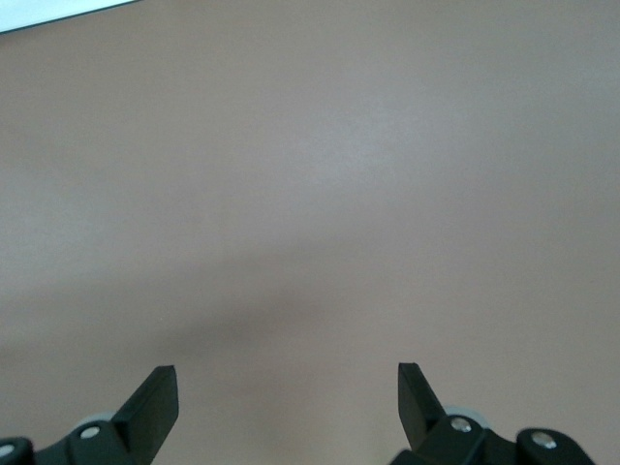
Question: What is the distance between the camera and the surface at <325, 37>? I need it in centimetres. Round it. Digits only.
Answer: 59

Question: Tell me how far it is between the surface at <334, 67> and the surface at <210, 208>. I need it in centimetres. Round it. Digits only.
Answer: 30

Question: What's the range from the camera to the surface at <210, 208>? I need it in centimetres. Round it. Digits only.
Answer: 62

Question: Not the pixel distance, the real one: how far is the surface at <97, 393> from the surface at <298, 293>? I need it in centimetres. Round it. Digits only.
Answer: 40

